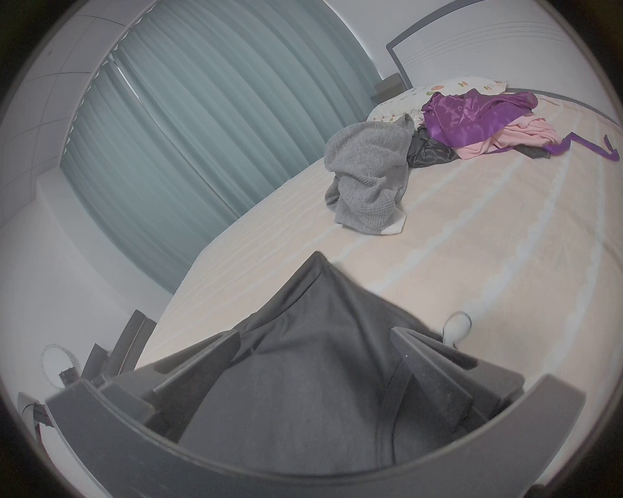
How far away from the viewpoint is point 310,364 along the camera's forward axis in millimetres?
136

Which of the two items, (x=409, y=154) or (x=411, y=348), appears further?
(x=409, y=154)

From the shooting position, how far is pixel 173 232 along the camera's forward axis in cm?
146.5

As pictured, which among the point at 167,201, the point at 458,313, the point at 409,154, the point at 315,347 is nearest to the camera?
the point at 458,313

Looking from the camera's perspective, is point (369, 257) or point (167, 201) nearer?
point (369, 257)

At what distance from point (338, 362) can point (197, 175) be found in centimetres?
164.3

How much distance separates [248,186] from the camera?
132.6cm

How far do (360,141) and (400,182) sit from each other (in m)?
0.095

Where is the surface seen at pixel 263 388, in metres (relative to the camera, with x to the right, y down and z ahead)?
(-0.049, 0.145, 0.141)

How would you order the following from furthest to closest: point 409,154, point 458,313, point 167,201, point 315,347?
1. point 167,201
2. point 409,154
3. point 315,347
4. point 458,313

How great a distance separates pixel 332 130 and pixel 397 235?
134.9 cm

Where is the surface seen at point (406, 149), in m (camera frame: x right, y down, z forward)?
(0.178, -0.186, 0.261)

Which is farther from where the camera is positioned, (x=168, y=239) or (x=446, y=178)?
(x=168, y=239)

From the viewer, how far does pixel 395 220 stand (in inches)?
7.97

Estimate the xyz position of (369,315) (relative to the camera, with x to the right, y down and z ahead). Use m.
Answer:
(0.049, 0.055, 0.131)

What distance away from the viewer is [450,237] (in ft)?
0.482

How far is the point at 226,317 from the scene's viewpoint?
0.287 metres

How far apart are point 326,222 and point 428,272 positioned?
0.213m

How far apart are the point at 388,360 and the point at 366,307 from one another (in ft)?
0.154

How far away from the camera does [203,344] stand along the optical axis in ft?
0.218

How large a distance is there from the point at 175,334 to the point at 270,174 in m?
1.260

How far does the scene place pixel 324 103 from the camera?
1.044m

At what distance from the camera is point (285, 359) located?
6.04 inches
